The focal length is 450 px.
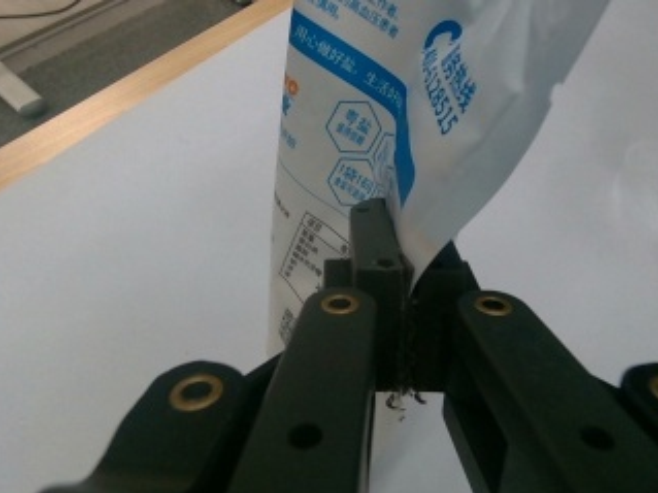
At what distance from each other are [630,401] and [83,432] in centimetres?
21.4

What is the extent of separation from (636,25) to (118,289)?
0.470 metres

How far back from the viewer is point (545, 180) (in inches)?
11.19

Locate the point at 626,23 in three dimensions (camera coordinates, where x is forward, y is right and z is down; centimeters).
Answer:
(38.7, 27.1, -20.4)

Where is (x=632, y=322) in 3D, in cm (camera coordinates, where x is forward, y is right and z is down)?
(23.1, 16.5, 4.2)

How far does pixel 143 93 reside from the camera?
1.128 ft

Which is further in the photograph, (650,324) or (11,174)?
(11,174)

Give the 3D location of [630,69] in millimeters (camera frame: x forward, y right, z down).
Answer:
(350, 248, -147)

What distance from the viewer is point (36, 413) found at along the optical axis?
0.675ft

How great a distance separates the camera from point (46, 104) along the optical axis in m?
1.270

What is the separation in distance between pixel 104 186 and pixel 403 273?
0.800 feet

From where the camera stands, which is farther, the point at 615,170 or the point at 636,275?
the point at 615,170

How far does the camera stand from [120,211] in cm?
26.6

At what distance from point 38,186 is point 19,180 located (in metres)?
0.013

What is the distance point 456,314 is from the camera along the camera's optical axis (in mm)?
77

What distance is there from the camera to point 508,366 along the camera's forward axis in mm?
62

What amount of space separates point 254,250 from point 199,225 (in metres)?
0.037

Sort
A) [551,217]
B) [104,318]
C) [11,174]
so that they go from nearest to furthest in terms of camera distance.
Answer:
[104,318]
[551,217]
[11,174]

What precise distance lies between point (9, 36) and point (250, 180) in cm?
160.4

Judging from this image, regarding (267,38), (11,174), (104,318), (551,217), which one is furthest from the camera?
(267,38)

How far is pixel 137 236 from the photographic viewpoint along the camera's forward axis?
25.7 cm

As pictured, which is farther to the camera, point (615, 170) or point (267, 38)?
point (267, 38)

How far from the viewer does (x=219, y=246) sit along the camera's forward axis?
0.832 feet
